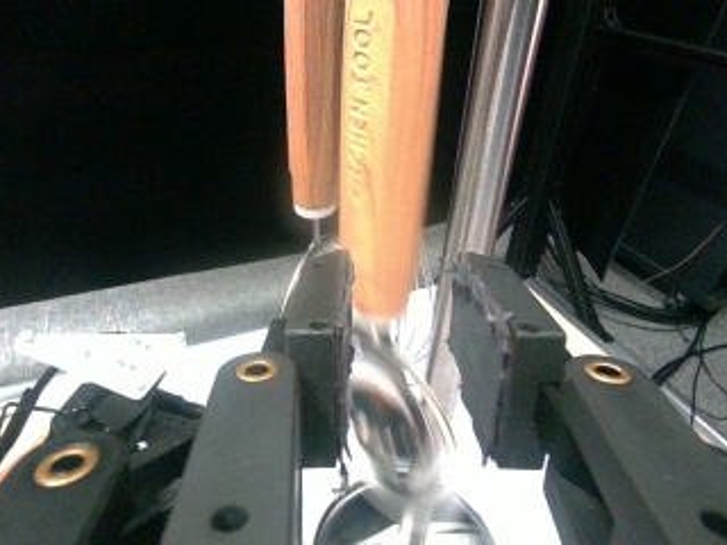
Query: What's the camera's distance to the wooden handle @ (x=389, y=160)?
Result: 0.10 m
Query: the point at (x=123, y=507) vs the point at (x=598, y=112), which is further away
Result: The point at (x=598, y=112)
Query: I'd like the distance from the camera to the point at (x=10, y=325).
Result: 1.37 m
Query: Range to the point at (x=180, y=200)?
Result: 1.23 m
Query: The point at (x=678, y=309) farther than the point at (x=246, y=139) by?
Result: 0.35 m
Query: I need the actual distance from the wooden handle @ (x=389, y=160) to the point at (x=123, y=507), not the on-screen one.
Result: 0.07 m
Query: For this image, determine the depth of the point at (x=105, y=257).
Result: 1.23 m
